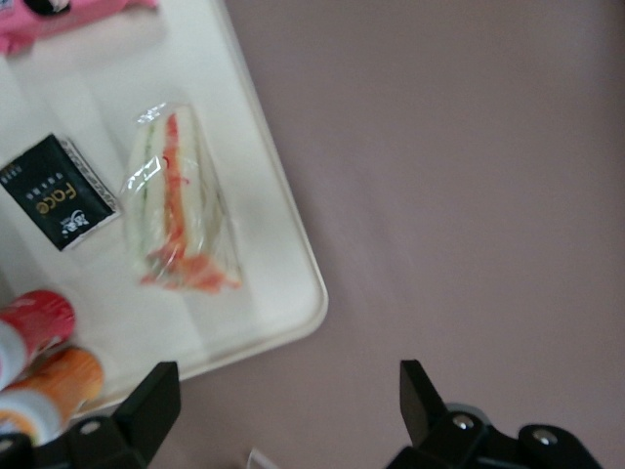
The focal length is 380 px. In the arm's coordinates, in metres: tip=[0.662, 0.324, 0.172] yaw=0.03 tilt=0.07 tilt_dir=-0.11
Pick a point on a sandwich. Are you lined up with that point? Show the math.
Sandwich: pixel (177, 205)
Where the gripper would land: (292, 269)
Gap right in the picture: about -0.070 m
Gap up in the picture: about 0.061 m
Picture right, in the arm's axes = (cos(yaw), sin(yaw)) = (cos(0.03), sin(0.03)) = (1.000, 0.030)
Picture up, in the arm's axes = (-sin(yaw), cos(yaw)) = (-0.030, 1.000)
Move = gap right * picture right + gap up * picture up = -0.070 * (1.000, 0.030) + 0.061 * (-0.030, 1.000) = (-0.072, 0.059) m
Goal = tip + move = (0.662, 0.324) + (-0.072, 0.059) = (0.590, 0.383) m
Length of the move = sqrt((-0.072)^2 + 0.059^2) = 0.093 m
Lined up (within 0.02 m)? 0.093 >= 0.02, so no
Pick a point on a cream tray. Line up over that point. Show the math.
Cream tray: pixel (283, 244)
Where the gripper would land: (292, 269)
Gap right in the picture: about -0.007 m
Gap up in the picture: about 0.021 m
Picture right, in the arm's axes = (cos(yaw), sin(yaw)) = (cos(0.03), sin(0.03)) = (1.000, 0.030)
Picture up, in the arm's axes = (-sin(yaw), cos(yaw)) = (-0.030, 1.000)
Move = gap right * picture right + gap up * picture up = -0.007 * (1.000, 0.030) + 0.021 * (-0.030, 1.000) = (-0.008, 0.021) m
Goal = tip + move = (0.662, 0.324) + (-0.008, 0.021) = (0.654, 0.345) m
Length of the move = sqrt((-0.008)^2 + 0.021^2) = 0.022 m
Already lined up (within 0.02 m)? 0.022 >= 0.02, so no
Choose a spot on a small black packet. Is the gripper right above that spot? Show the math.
Small black packet: pixel (59, 205)
Where the gripper would land: (292, 269)
Gap right in the picture: about -0.171 m
Gap up in the picture: about 0.060 m
Picture right, in the arm's axes = (cos(yaw), sin(yaw)) = (cos(0.03), sin(0.03)) = (1.000, 0.030)
Picture up, in the arm's axes = (-sin(yaw), cos(yaw)) = (-0.030, 1.000)
Move = gap right * picture right + gap up * picture up = -0.171 * (1.000, 0.030) + 0.060 * (-0.030, 1.000) = (-0.173, 0.055) m
Goal = tip + move = (0.662, 0.324) + (-0.173, 0.055) = (0.489, 0.379) m
Length of the move = sqrt((-0.173)^2 + 0.055^2) = 0.182 m
Lined up (within 0.02 m)? 0.182 >= 0.02, so no
